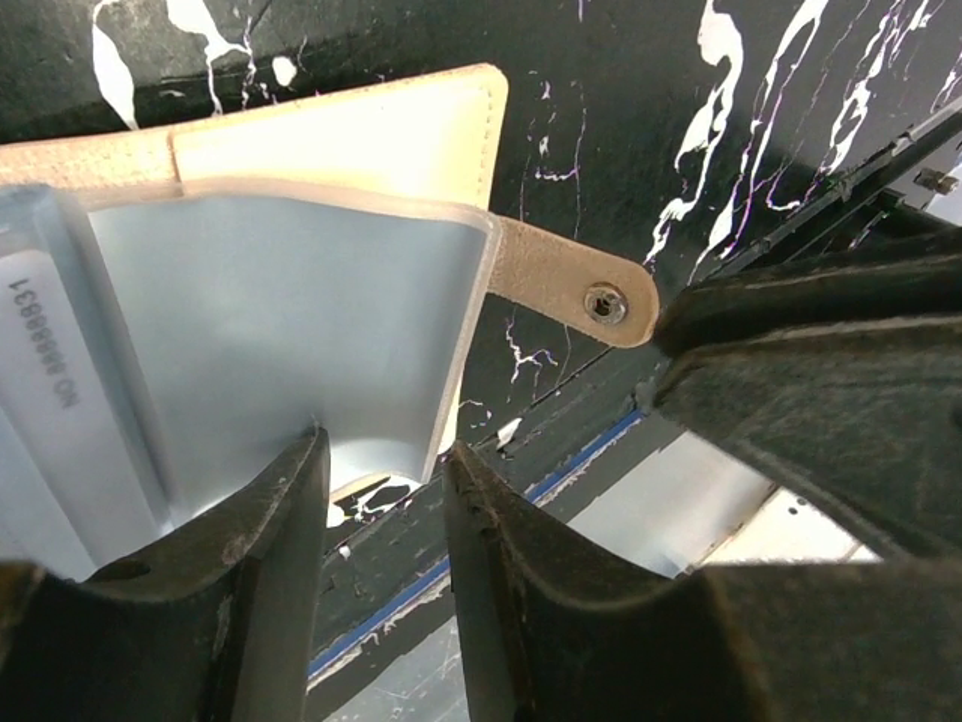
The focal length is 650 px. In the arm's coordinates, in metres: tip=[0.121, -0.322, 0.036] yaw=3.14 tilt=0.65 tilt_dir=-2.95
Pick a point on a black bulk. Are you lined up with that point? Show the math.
Black bulk: pixel (848, 391)
Going straight down, the gripper lands at: (358, 420)
Error right in the picture ≈ 0.027 m
Error up in the picture ≈ 0.055 m
Picture right, in the arm's axes = (cos(yaw), sin(yaw)) = (cos(3.14), sin(3.14)) = (-1.000, 0.002)
Picture up, in the arm's axes = (-sin(yaw), cos(yaw)) = (-0.002, -1.000)
Move = error right · picture right + error up · picture up = 0.027 · (-1.000, 0.002) + 0.055 · (-0.002, -1.000) = (-0.027, -0.055) m
New position = tip + move = (0.121, -0.322) + (-0.027, -0.055) = (0.094, -0.377) m
Length of the move = √((-0.027)² + (-0.055)²) = 0.061 m
Lined up (within 0.02 m)? 0.061 ≥ 0.02, so no
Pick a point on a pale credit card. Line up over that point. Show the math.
Pale credit card: pixel (42, 363)
Going straight down, the gripper lands at: (358, 420)
Error right in the picture ≈ -0.055 m
Error up in the picture ≈ 0.049 m
Picture right, in the arm's axes = (cos(yaw), sin(yaw)) = (cos(3.14), sin(3.14)) = (-1.000, 0.002)
Picture up, in the arm's axes = (-sin(yaw), cos(yaw)) = (-0.002, -1.000)
Move = error right · picture right + error up · picture up = -0.055 · (-1.000, 0.002) + 0.049 · (-0.002, -1.000) = (0.055, -0.049) m
New position = tip + move = (0.121, -0.322) + (0.055, -0.049) = (0.176, -0.371) m
Length of the move = √(0.055² + (-0.049)²) = 0.074 m
Lined up before moving (within 0.02 m)? 0.074 ≥ 0.02, so no
